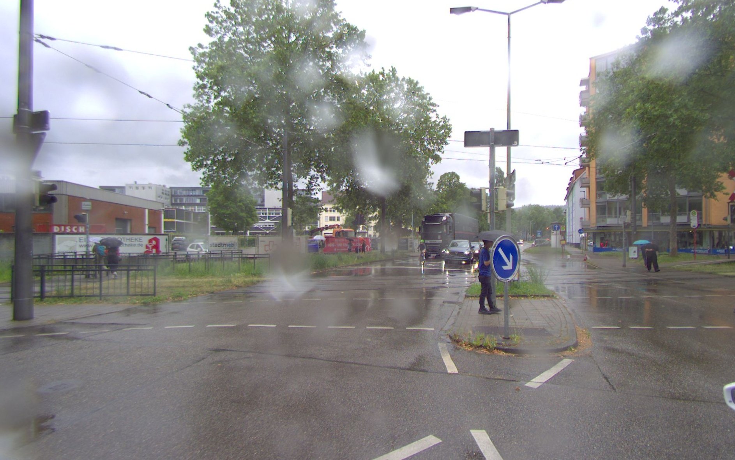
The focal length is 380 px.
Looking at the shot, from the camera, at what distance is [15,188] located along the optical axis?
315 inches

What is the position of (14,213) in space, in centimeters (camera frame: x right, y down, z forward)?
(-736, -33, 806)

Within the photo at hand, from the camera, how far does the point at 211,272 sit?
17501 mm

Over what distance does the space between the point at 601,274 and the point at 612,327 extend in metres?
3.28

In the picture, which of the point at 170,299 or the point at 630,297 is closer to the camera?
the point at 170,299

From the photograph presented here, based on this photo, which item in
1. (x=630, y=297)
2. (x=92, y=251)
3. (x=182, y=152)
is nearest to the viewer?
(x=92, y=251)

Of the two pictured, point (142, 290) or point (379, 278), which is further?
point (379, 278)

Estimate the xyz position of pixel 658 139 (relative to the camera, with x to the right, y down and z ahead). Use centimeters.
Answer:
(1238, -370, 1626)

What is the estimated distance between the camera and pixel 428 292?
594 centimetres

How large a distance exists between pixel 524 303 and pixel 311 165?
1999cm

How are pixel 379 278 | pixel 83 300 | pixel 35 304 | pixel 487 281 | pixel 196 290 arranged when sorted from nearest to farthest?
pixel 487 281, pixel 35 304, pixel 83 300, pixel 196 290, pixel 379 278

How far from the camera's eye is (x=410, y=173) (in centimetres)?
3151

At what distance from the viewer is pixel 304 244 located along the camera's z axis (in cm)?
3442

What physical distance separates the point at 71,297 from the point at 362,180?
26.1 metres

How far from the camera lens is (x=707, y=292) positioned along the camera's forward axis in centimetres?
1132

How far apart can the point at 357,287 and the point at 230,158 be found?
12.6m

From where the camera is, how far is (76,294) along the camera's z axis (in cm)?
1081

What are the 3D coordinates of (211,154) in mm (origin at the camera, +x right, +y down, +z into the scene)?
(-9502, -4392, 23498)

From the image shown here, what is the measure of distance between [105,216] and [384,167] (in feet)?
72.7

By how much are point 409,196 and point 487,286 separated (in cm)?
3034

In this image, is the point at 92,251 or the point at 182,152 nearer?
the point at 92,251

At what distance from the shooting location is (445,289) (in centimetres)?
585

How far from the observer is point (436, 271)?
5.92m
